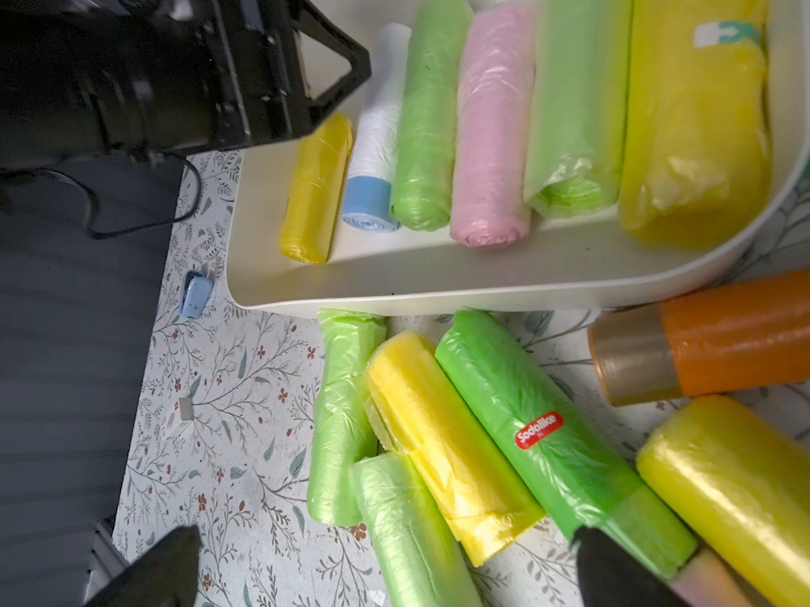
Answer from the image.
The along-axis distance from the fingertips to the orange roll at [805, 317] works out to 67 mm.
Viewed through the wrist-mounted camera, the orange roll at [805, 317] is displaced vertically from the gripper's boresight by 30 mm up.
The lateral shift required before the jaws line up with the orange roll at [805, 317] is 152 mm to the right.
